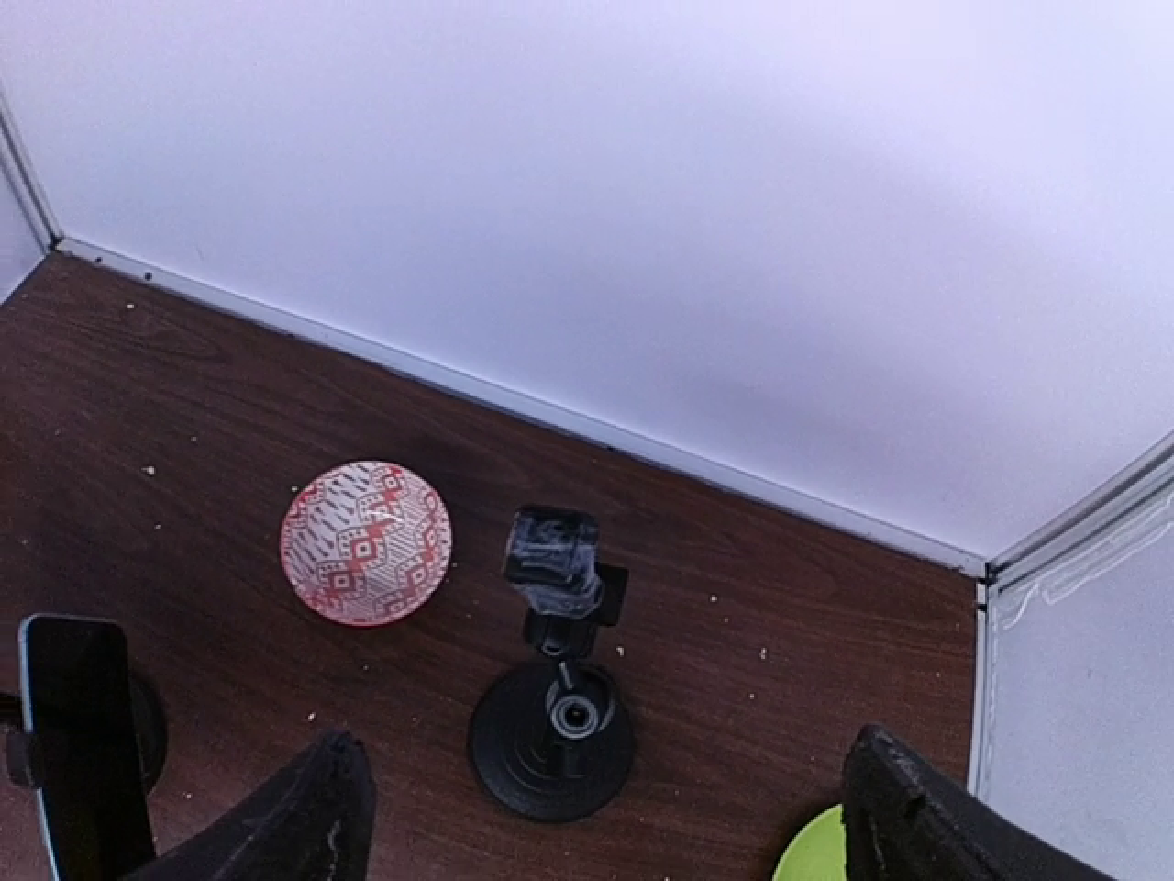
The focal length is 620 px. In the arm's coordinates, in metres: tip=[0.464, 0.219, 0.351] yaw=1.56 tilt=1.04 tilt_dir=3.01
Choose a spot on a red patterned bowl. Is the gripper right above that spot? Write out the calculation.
Red patterned bowl: at (364, 531)
Spot straight below the gripper: (512, 807)
Gap right in the image: about -0.119 m
Gap up in the image: about 0.188 m
Image right, in the arm's axes = (cos(yaw), sin(yaw)) = (cos(1.56), sin(1.56)) = (0.011, 1.000)
Image up, in the arm's axes = (-sin(yaw), cos(yaw)) = (-1.000, 0.011)
Move = gap right * image right + gap up * image up = -0.119 * (0.011, 1.000) + 0.188 * (-1.000, 0.011) = (-0.189, -0.117) m
Goal = tip + move = (0.464, 0.219) + (-0.189, -0.117) = (0.275, 0.102) m
Distance to move = sqrt((-0.189)^2 + (-0.117)^2) = 0.222 m
Lined up (within 0.02 m)? 0.222 >= 0.02, so no
